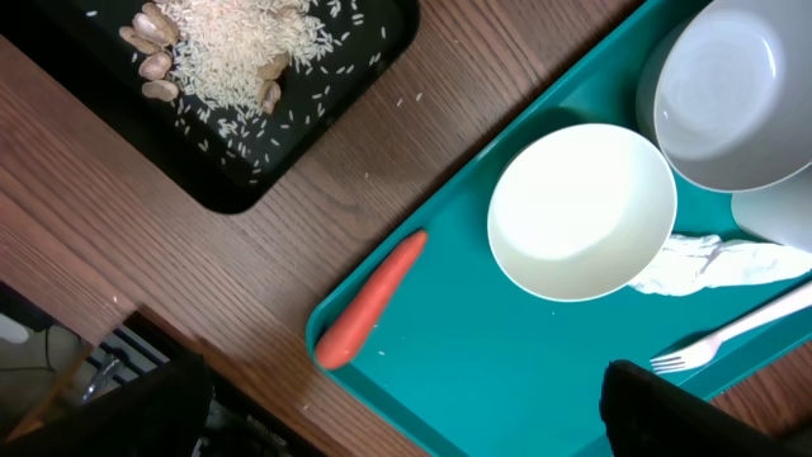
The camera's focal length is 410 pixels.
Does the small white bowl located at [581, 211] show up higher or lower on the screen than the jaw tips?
Higher
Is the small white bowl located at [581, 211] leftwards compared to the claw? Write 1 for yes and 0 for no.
0
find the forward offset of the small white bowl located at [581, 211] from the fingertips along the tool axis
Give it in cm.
~20.6 cm
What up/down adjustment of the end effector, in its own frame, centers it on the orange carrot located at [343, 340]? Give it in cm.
Down: 14.3 cm
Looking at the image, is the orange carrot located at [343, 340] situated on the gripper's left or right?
Left
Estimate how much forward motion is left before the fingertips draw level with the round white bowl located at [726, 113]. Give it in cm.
~21.6 cm
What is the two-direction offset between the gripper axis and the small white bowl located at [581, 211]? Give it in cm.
Right: 12.7 cm / down: 4.8 cm
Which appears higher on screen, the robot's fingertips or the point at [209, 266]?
The point at [209, 266]
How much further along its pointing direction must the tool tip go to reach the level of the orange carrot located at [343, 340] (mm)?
~175 mm
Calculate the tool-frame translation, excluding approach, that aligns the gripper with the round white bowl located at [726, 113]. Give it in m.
Right: 0.219 m / up: 0.021 m
